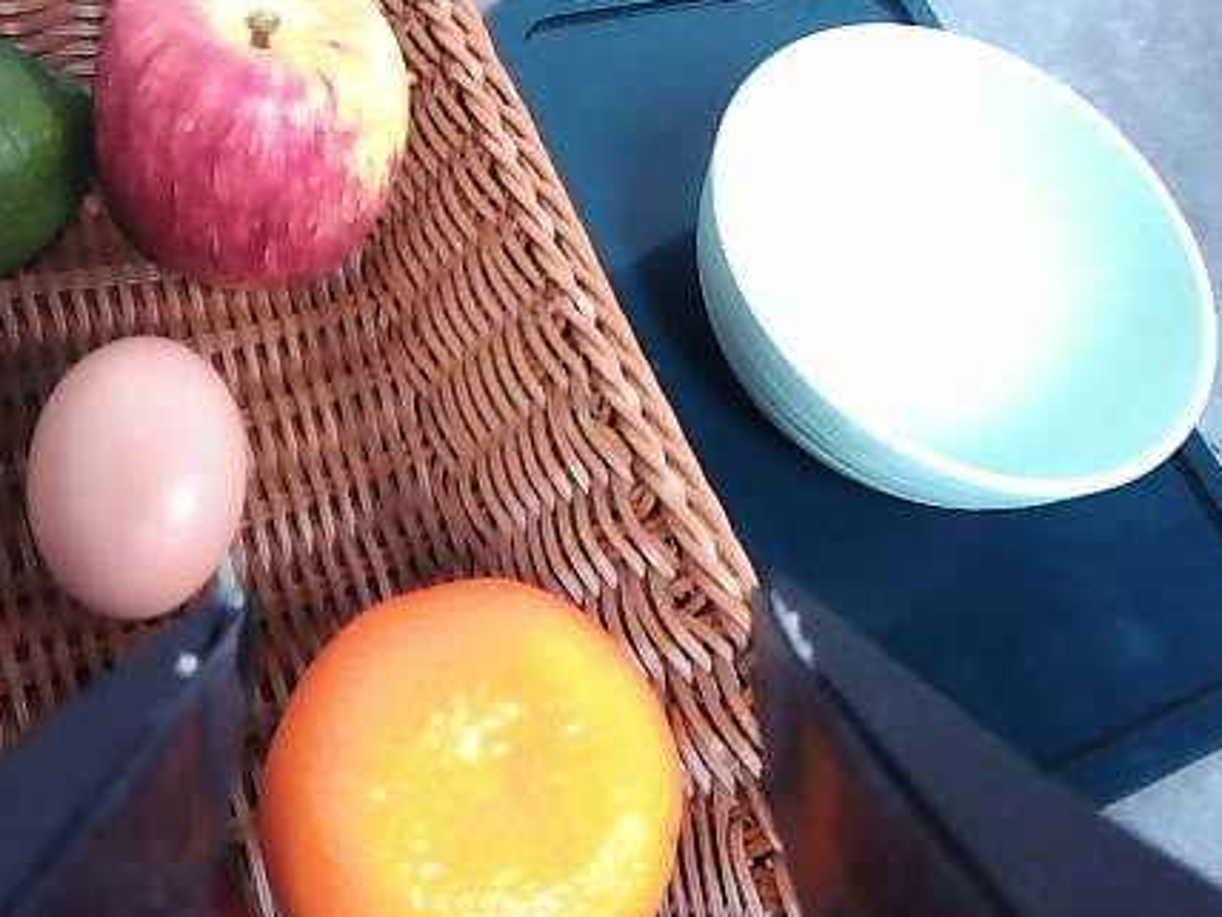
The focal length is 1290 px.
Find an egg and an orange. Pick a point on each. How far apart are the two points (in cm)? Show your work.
Egg: at (138, 458), depth ≈ 25.6 cm
Orange: at (472, 764), depth ≈ 22.6 cm
Offset across the image ≈ 8.3 cm
Depth offset = 25.6 − 22.6 = 3.0 cm
Distance = √(offset across the image² + depth offset²) = √(8.3² + 3.0²) = 8.8 cm
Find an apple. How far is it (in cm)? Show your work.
Position in the image: (252, 72)
Edges: (95, 118), (406, 118)
Span in the image = 406 − 95 = 311 px
True span ≈ 6.8 cm
Distance = focal length × true span ÷ span in the image = 1290 × 6.8 ÷ 311 = 28.2 cm
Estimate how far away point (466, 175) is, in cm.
31.2
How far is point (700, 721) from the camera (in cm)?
26.3
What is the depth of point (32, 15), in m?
0.326
